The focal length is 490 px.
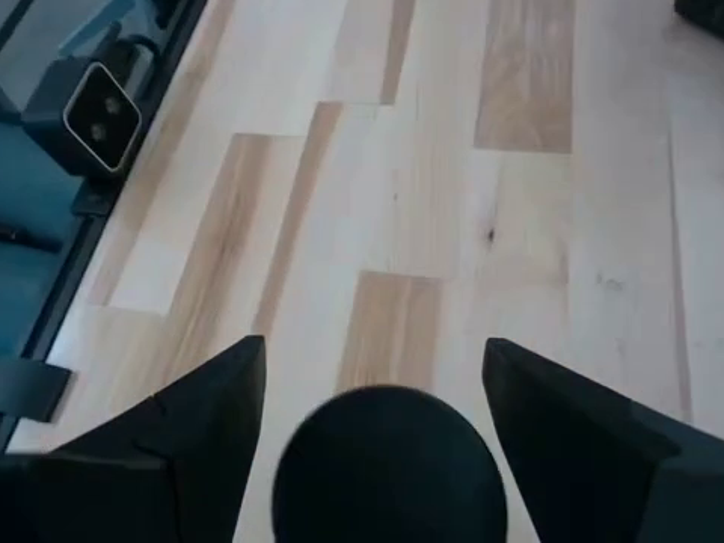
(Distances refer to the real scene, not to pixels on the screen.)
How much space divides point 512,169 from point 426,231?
5.4 cm

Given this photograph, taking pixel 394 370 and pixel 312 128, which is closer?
pixel 394 370

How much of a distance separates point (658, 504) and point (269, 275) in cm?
19.2

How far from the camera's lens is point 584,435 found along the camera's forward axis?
7.3 cm

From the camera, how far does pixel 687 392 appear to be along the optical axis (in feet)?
0.631

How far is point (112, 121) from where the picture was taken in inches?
9.83

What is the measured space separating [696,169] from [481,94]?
0.106 meters

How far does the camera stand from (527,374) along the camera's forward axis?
88 mm

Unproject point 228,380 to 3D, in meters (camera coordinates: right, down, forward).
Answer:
(-0.022, 0.018, 0.080)

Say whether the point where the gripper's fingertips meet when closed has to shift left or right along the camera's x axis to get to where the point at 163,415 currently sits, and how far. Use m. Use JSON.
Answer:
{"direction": "left", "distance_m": 0.031}

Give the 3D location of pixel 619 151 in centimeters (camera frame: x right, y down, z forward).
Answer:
(12.2, -5.7, 24.2)

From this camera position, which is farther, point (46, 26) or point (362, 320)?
point (46, 26)

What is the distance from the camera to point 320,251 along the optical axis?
0.236 meters

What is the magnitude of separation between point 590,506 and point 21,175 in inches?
28.45

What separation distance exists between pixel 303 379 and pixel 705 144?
215 mm

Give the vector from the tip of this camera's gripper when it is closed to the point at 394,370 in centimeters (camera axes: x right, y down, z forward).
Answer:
(1.0, 2.2, 9.8)

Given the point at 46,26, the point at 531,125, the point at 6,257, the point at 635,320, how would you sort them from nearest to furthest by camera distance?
the point at 635,320 → the point at 531,125 → the point at 6,257 → the point at 46,26

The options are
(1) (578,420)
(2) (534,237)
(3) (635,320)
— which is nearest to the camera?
(1) (578,420)

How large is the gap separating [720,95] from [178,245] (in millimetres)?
278

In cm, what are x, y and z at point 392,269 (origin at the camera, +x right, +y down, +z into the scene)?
(1.4, -0.1, 22.8)

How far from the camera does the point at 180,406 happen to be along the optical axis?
0.229ft

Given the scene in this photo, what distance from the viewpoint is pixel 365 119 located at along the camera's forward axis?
0.879 ft

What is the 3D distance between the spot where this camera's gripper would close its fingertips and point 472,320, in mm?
113

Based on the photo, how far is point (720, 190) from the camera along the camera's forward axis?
22.7cm

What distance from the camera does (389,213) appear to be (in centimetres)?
24.0

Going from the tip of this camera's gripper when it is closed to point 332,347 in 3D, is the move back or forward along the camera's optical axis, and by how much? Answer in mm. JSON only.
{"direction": "forward", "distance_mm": 105}
